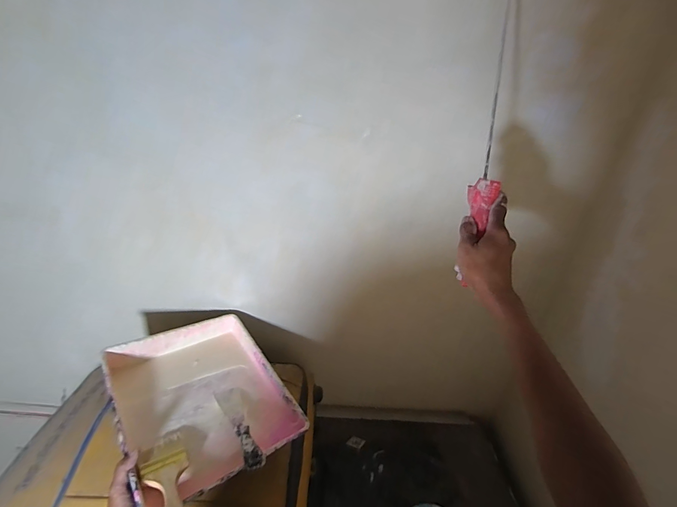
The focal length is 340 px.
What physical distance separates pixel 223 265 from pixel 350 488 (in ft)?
2.14

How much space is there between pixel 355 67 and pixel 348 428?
924mm

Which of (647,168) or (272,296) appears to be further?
(272,296)

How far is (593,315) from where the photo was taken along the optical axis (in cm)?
71.1

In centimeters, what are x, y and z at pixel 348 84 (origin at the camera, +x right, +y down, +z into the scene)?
(1.9, -32.6, 67.0)

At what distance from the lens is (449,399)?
1.03 m

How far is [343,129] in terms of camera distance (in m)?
0.70

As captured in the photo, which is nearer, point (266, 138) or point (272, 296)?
point (266, 138)

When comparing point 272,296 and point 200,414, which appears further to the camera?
point 272,296

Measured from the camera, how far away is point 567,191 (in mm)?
780

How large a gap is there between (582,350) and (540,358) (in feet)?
1.66

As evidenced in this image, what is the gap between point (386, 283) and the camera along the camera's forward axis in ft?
2.99

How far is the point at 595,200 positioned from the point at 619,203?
0.158 feet

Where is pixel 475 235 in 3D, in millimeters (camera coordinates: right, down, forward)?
(172, -22, 427)

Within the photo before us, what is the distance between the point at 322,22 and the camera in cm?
61.8

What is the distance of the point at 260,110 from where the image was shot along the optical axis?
682 mm

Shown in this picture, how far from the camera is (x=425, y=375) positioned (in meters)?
1.04

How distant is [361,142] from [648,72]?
529mm

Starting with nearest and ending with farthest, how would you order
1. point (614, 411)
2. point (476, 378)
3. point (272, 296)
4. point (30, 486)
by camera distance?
1. point (30, 486)
2. point (614, 411)
3. point (272, 296)
4. point (476, 378)

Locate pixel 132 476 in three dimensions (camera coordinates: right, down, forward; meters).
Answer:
(-0.310, 0.336, 0.501)

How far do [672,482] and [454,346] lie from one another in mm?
491

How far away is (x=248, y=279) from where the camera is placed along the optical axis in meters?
0.85

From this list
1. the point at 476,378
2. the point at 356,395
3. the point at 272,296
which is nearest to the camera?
the point at 272,296
